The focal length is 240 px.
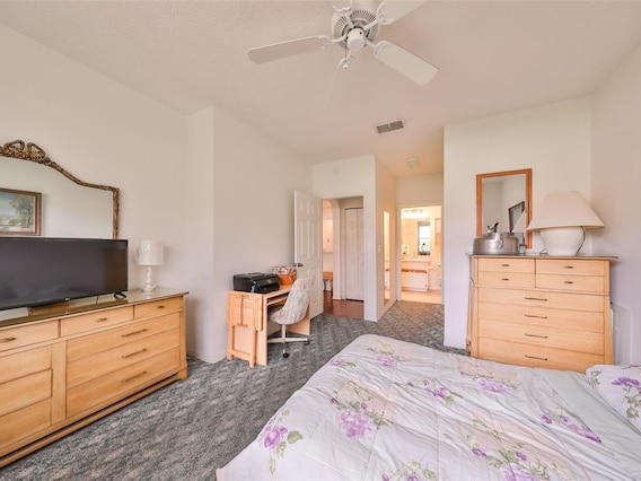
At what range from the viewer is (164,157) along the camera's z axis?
264cm

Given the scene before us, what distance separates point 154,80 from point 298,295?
2.44 meters

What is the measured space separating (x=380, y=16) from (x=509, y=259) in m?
2.15

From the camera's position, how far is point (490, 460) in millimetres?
729

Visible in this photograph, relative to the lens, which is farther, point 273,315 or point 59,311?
point 273,315

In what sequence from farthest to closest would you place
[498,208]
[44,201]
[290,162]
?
[290,162], [498,208], [44,201]

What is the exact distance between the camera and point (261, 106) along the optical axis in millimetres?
2608

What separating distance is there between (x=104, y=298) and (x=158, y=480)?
1374mm

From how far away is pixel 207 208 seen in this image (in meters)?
2.63

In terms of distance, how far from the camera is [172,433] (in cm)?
163

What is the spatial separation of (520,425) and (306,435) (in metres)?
0.79

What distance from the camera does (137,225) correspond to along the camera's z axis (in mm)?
2409

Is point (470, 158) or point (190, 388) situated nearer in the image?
point (190, 388)

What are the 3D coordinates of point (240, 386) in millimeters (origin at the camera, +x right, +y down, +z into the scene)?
(-697, 1281, 2155)

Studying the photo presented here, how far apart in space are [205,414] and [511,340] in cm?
261

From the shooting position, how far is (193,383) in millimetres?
2205

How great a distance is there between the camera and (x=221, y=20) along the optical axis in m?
1.62

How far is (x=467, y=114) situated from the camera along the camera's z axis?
8.88ft

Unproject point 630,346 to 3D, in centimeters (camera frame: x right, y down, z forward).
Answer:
(234, 80, 182)

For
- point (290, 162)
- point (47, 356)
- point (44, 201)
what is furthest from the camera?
point (290, 162)

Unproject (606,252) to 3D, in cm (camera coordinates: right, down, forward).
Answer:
(252, 10, 212)

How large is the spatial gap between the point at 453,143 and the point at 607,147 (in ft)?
4.17

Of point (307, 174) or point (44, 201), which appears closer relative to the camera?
point (44, 201)
